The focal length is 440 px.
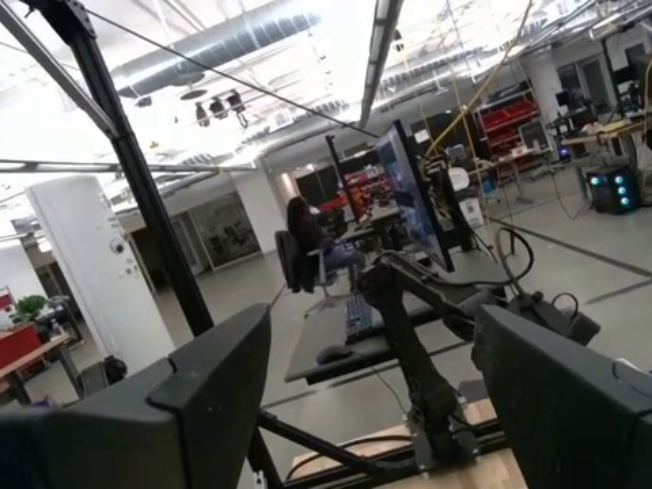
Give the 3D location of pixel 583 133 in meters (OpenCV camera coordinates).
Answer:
(3.151, -1.353, 5.335)

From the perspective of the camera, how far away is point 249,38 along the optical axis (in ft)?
12.084

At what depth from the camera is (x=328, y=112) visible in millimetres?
5480

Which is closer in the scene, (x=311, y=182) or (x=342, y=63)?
(x=342, y=63)

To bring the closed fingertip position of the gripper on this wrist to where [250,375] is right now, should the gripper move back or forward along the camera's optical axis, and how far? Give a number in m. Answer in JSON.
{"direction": "back", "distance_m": 0.019}

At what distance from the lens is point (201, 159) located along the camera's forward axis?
5386 millimetres

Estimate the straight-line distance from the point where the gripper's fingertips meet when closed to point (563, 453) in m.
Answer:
0.048

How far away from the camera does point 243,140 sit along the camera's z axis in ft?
17.712

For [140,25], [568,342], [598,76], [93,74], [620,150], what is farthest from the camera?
[598,76]

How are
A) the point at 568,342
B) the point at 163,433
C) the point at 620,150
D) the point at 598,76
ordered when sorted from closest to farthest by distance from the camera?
1. the point at 163,433
2. the point at 568,342
3. the point at 620,150
4. the point at 598,76

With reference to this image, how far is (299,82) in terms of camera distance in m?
5.148

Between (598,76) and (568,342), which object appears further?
(598,76)

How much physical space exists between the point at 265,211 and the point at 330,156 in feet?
3.579

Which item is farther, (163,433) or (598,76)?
(598,76)

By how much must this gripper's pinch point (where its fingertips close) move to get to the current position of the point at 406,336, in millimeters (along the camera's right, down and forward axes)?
(143, 157, 737)

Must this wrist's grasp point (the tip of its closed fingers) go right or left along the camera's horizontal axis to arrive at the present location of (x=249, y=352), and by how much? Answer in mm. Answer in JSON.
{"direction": "left", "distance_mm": 28}

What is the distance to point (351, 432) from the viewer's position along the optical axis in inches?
106.73

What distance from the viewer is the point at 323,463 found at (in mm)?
1000

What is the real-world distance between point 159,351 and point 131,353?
26.2 centimetres

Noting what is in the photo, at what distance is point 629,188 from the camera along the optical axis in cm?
477.3

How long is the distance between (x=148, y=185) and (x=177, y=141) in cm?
467.4

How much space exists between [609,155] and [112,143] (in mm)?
5906

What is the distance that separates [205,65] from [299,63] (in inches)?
62.16

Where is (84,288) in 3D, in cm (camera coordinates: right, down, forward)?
(-207.9, 38.2, 383.9)

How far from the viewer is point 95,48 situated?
789 mm

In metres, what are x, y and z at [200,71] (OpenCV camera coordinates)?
(-1.065, -1.471, 3.780)

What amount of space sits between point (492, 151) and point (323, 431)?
170.44 inches
